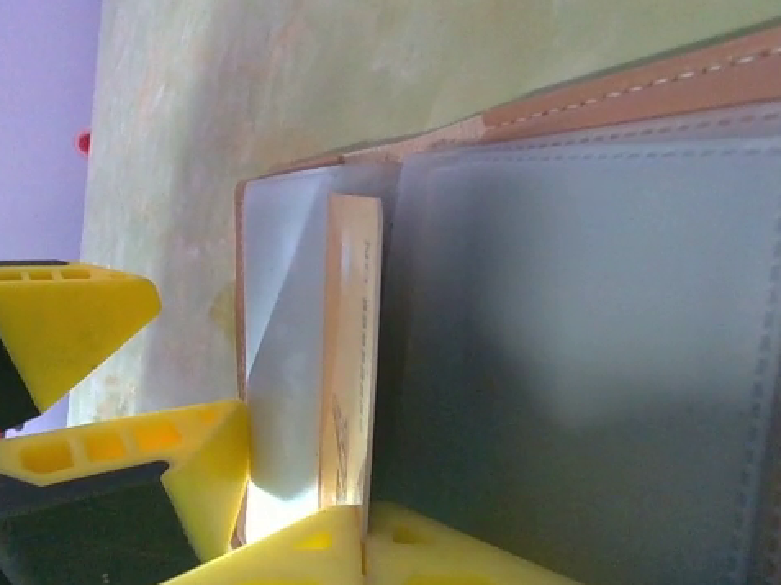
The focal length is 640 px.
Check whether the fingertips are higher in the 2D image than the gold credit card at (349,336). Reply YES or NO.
NO.

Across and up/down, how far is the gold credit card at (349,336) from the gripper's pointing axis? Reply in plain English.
To center the gold credit card at (349,336) on the tool axis, the gripper moves 0.2 centimeters to the left and 2.1 centimeters up.

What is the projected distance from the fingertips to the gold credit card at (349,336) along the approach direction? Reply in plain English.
The axial distance from the jaws to the gold credit card at (349,336) is 2.3 centimeters.

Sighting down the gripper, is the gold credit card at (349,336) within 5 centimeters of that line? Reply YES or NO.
YES

